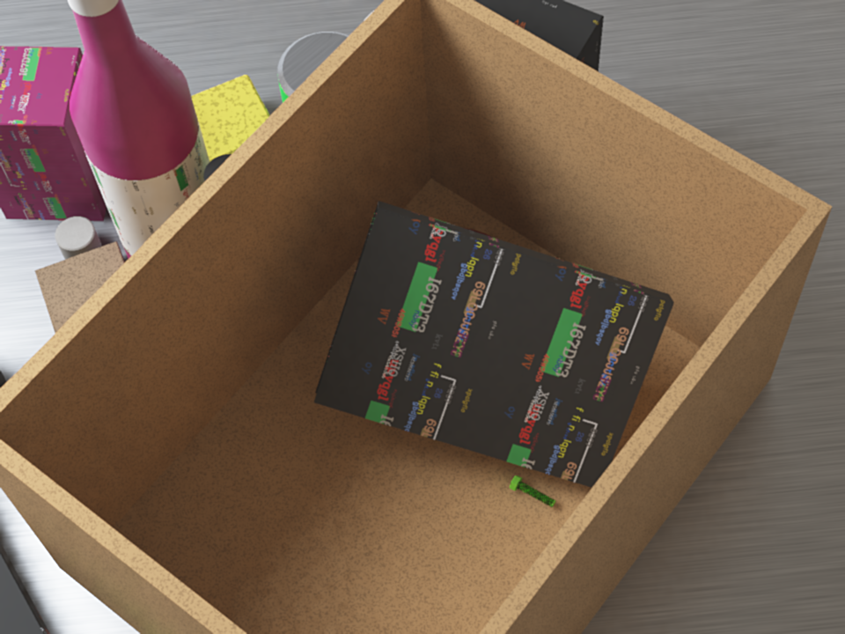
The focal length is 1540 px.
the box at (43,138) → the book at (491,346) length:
0.344 m
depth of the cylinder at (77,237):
1.118 m
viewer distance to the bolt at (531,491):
1.025 m
